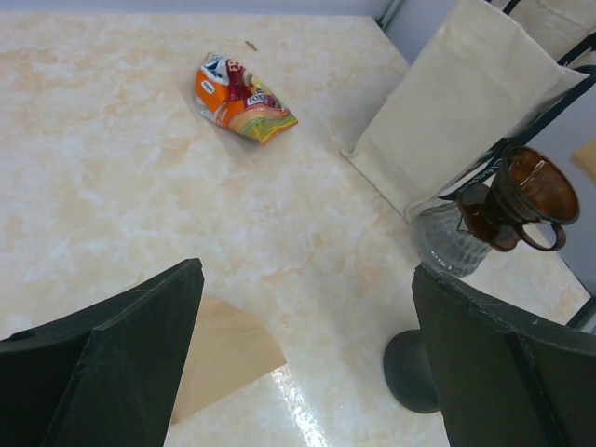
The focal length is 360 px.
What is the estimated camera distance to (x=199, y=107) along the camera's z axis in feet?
1.568

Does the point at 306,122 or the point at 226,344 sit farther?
the point at 306,122

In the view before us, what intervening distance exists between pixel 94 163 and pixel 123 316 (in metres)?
0.371

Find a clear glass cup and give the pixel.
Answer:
(447, 240)

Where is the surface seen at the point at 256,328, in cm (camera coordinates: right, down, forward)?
(-4.5, 10.2, 35.5)

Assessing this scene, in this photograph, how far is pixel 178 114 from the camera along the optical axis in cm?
47.2

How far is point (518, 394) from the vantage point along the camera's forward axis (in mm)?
74

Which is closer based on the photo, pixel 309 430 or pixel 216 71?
pixel 309 430

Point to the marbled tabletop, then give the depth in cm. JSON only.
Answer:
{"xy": [112, 168], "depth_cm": 40.2}

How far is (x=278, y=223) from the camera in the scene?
449 mm

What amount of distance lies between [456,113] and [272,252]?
269mm

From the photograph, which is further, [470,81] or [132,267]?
[470,81]

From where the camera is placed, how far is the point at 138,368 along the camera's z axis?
0.095 m

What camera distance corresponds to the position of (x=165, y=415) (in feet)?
0.369

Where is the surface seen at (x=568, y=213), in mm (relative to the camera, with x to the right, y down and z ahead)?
(289, -11, 391)

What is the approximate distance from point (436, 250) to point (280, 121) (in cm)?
27.4

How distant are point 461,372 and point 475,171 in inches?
19.25

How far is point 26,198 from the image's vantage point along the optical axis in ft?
1.159

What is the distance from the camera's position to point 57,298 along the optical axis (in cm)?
32.3

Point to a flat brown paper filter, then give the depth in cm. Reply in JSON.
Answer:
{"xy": [223, 349], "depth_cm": 34.1}
